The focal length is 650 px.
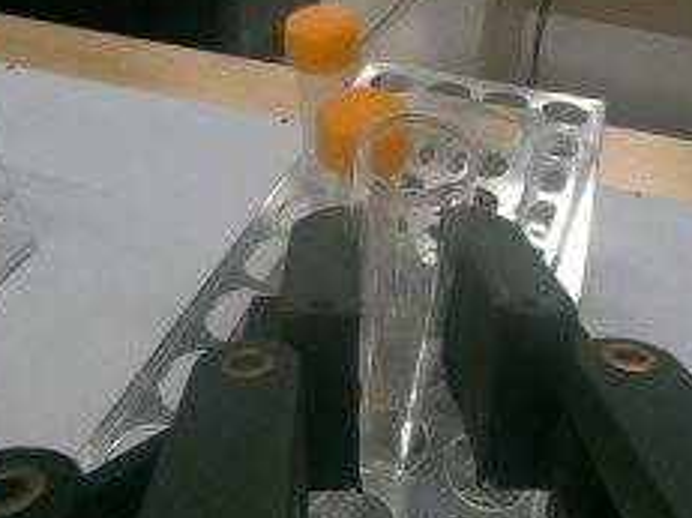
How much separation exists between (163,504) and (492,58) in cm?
161.6

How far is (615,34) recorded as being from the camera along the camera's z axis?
2.176m

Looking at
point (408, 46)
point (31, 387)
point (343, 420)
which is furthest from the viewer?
point (408, 46)

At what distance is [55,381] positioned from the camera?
0.249 meters

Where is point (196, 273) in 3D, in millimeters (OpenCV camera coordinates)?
(-67, 7, 293)

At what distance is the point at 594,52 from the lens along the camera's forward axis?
2075 millimetres

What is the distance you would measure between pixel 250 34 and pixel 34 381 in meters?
1.564

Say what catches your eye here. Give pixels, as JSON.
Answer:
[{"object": "clear open tube", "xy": [402, 282]}]

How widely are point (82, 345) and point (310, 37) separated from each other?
6.25 inches

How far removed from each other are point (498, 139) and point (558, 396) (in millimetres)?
179

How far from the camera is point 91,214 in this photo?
0.324 metres

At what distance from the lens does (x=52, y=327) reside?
0.883ft

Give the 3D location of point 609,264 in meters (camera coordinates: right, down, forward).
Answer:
(0.123, 0.003, 0.302)

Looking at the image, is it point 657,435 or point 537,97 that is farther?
point 537,97

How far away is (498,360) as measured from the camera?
0.072 meters

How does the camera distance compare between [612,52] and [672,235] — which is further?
[612,52]

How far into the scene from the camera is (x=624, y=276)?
29.7 cm

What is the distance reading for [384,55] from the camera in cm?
201.8
